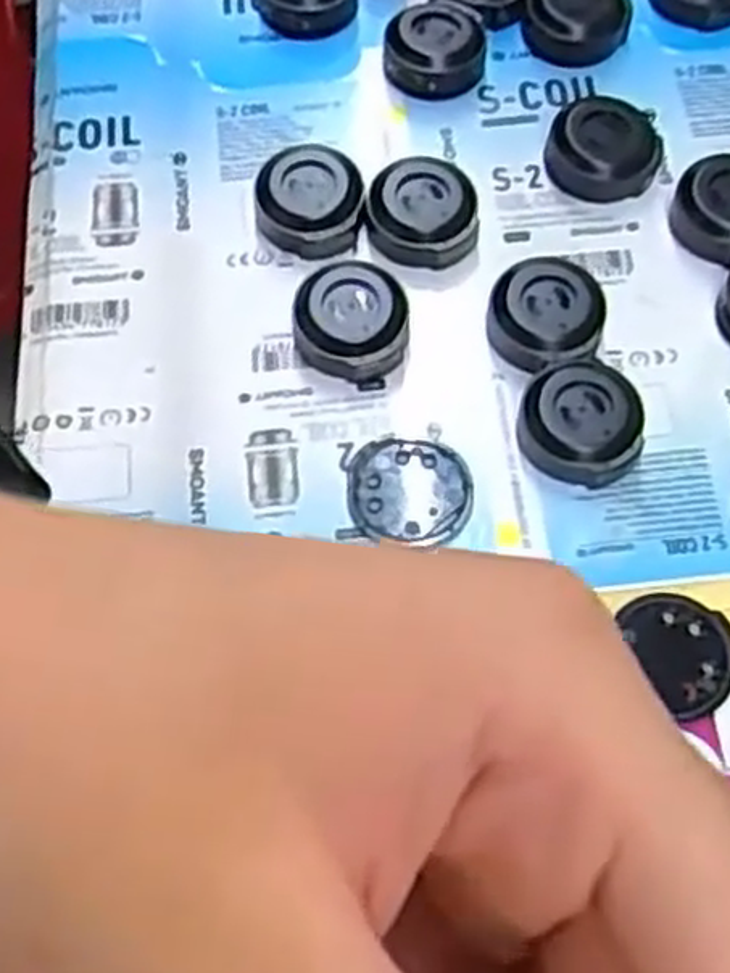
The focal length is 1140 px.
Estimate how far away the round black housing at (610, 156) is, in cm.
31.8
